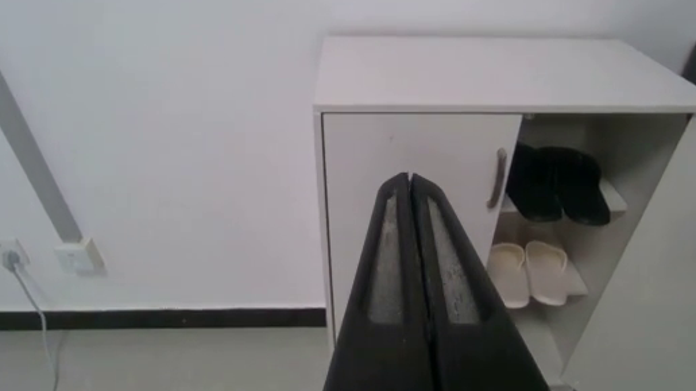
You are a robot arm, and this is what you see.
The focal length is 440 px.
> Give an estimate of the distance between the surface at <107, 360> and the surface at <194, 344>.
20.0 cm
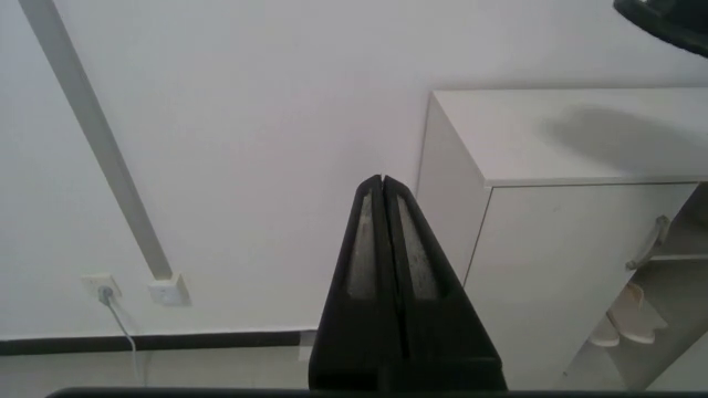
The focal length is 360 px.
> Give an estimate of the distance between the surface at <453, 153> and the surface at <96, 181>.
61.9 cm
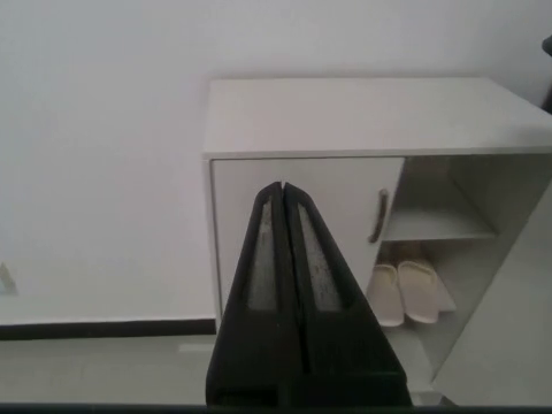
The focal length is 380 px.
> Give an estimate of the distance between the surface at <219, 30> and the surface at <469, 324>.
67.7 cm
